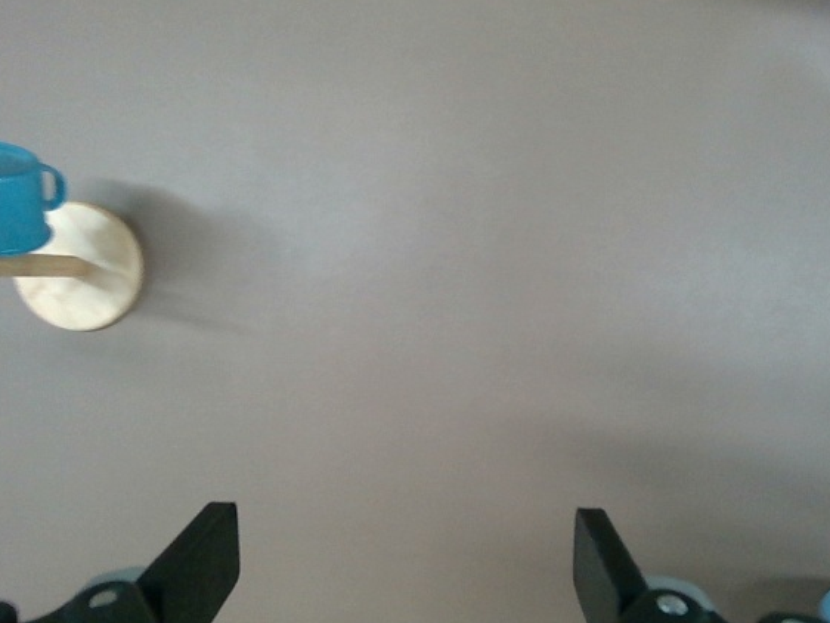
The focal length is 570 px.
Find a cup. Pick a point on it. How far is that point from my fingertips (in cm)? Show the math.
Where the fingertips would meet: pixel (407, 540), depth ≈ 16.4 cm
Cup: pixel (6, 202), depth ≈ 43.6 cm
Ahead = object depth - fingertip depth = 43.6 - 16.4 = 27.2 cm
Right of the fingertips ≈ -32.6 cm
Down from the fingertips ≈ -15.5 cm
Straight-line distance = √(ahead² + right² + down²) = √(27.2² + (-32.6)² + (-15.5)²) = 45.2 cm
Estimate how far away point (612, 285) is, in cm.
56.8
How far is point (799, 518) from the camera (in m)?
0.581
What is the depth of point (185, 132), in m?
0.571
